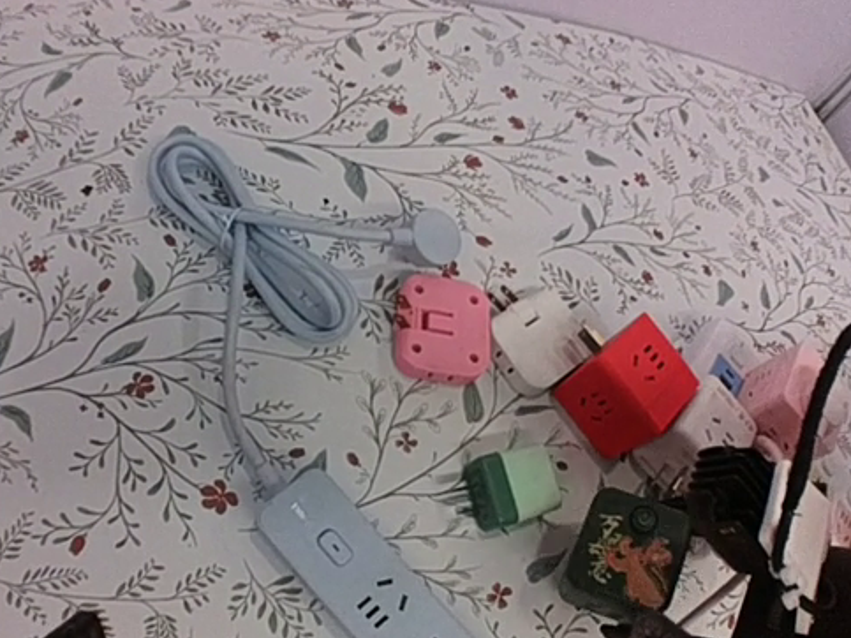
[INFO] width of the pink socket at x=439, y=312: 0.06 m
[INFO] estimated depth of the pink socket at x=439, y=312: 0.36 m
